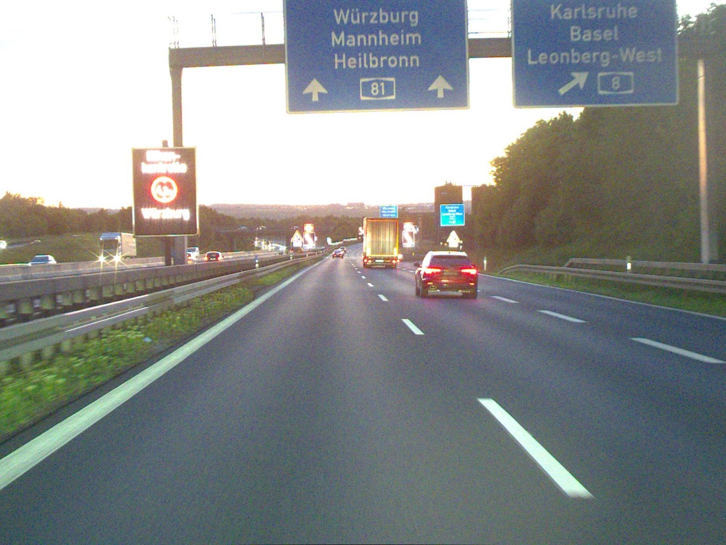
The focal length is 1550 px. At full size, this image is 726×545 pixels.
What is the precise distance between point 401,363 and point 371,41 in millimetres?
26789

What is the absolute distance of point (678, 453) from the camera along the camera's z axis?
468 inches

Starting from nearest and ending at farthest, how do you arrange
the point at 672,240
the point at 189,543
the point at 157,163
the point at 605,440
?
1. the point at 189,543
2. the point at 605,440
3. the point at 157,163
4. the point at 672,240

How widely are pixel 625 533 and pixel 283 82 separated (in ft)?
127

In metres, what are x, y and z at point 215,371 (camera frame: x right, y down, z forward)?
(-1.81, 1.21, 19.12)

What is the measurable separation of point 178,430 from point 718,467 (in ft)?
14.7

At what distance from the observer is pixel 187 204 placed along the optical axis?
42.7m

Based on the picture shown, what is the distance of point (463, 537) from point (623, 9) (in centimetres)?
3994

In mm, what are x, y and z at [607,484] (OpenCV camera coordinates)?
(1597, 1377, 10173)

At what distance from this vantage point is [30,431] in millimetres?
13147

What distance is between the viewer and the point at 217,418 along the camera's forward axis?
14.1 m

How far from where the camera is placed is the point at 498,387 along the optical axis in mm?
17322

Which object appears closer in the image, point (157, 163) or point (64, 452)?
point (64, 452)

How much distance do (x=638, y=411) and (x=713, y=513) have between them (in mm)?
5799

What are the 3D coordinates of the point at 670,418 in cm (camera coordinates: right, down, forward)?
(283, 133, 1431)

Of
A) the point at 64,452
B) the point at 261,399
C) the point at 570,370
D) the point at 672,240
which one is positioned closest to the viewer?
the point at 64,452

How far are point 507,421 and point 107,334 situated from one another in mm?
10217

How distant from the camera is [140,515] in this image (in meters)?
8.92

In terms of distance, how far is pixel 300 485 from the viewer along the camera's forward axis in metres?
10.1

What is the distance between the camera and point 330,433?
12843mm

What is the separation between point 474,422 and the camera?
45.4 ft

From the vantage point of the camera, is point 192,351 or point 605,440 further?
point 192,351
